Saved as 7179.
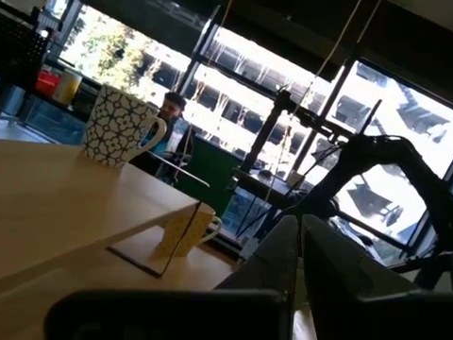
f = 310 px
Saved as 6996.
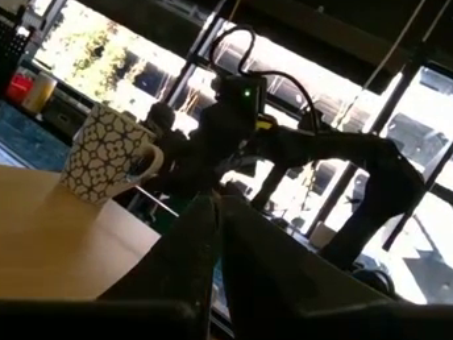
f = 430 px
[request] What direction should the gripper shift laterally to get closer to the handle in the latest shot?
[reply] left
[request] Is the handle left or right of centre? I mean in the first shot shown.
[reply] left
